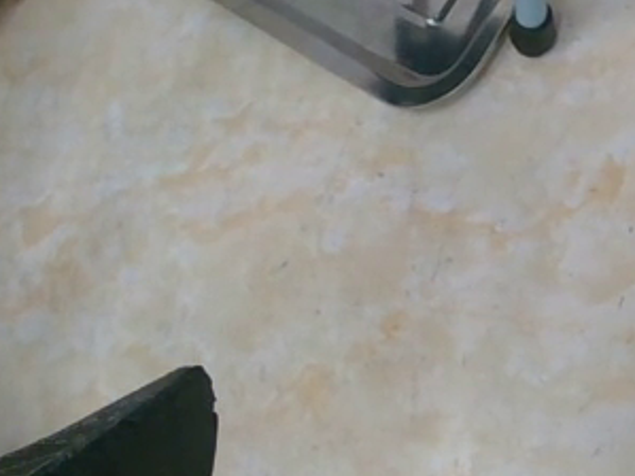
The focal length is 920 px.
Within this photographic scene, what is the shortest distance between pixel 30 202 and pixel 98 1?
0.130 meters

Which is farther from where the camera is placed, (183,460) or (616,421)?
(616,421)

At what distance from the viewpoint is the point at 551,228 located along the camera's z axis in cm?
36.9

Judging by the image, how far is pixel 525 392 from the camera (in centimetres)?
35.7

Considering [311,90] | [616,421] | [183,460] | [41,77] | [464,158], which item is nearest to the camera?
[183,460]

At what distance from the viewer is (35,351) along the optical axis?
546 mm

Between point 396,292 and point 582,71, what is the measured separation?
4.96 inches

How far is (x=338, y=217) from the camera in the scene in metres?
0.440

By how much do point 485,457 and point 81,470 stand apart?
27.6 cm

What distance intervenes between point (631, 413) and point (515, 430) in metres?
0.049

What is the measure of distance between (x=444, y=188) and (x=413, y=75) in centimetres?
6.0

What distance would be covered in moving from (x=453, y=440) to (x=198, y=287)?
6.65 inches

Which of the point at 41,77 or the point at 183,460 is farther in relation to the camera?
the point at 41,77

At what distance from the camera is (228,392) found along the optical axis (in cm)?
45.2

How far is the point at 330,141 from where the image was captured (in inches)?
17.98

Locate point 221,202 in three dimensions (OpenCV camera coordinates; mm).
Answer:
(-46, -18, 490)

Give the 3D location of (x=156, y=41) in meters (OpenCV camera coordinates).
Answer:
(-0.089, -0.112, 0.559)

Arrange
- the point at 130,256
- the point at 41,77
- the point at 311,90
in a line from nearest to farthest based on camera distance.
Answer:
the point at 311,90 < the point at 130,256 < the point at 41,77

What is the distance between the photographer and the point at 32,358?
0.546 meters

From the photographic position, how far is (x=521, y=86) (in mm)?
397

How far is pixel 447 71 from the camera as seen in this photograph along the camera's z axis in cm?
42.1

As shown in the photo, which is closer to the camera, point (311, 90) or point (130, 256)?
point (311, 90)

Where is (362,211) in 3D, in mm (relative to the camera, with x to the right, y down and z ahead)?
(22, -12, 433)
